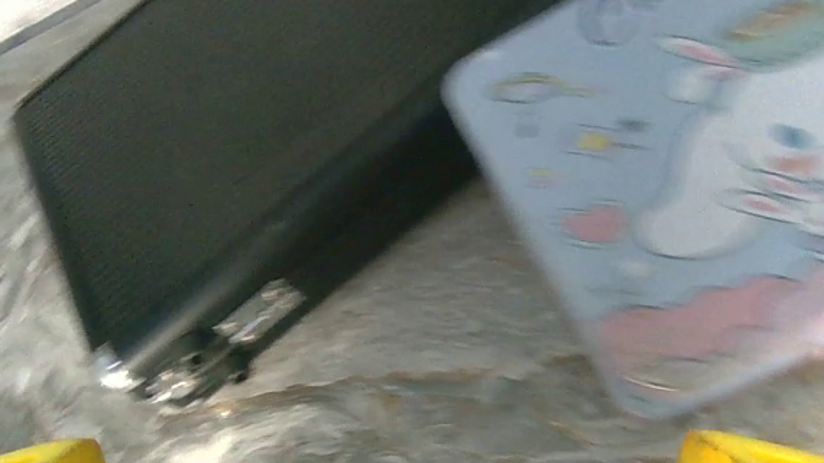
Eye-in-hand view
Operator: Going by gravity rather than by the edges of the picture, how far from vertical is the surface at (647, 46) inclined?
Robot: 87 deg
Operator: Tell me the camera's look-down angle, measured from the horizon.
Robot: 58 deg
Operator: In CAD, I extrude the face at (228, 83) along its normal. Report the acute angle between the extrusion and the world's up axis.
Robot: 0 deg
